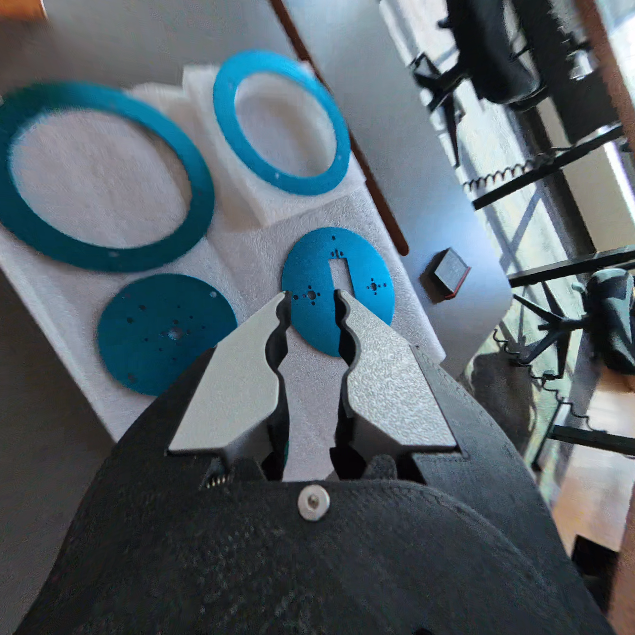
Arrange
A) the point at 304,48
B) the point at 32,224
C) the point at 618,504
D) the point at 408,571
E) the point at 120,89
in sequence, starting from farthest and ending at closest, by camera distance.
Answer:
the point at 618,504, the point at 304,48, the point at 120,89, the point at 32,224, the point at 408,571

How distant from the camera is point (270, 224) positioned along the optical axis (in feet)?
0.700

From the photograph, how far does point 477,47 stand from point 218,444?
1.551 metres

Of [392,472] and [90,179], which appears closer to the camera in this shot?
[392,472]

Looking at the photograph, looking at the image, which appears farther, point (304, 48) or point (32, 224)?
point (304, 48)

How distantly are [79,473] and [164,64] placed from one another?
11.06 inches

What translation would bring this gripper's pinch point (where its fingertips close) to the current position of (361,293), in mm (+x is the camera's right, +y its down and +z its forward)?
(44, -10, 101)

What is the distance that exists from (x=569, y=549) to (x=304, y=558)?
2.479m

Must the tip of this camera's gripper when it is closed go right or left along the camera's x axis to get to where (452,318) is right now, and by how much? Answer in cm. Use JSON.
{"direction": "right", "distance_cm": 16.3}

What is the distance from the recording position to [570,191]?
2260 mm

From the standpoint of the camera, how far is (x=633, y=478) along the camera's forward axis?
7.001 ft

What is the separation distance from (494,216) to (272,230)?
203.0 cm

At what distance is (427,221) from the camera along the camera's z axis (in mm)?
325

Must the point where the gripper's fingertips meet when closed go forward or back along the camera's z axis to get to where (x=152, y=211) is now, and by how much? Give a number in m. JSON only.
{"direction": "forward", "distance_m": 0.027}

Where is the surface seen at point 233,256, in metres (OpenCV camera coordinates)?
(-0.064, -0.046, 0.202)

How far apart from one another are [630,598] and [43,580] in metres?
0.550

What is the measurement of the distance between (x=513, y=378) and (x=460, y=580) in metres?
1.940

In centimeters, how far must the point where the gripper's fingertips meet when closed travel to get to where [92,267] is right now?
13.4

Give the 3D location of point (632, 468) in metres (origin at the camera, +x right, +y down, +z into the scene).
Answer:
(2.549, 1.219, 2.156)

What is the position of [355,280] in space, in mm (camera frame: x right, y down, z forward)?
(36, -35, 252)

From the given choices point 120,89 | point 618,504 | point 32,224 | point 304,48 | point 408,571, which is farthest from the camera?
point 618,504

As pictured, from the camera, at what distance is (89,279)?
0.159 meters

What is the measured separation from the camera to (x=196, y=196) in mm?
192

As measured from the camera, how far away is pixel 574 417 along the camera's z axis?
1.842m

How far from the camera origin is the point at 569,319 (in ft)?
4.792

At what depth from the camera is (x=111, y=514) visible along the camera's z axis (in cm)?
5.2

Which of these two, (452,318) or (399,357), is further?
(452,318)
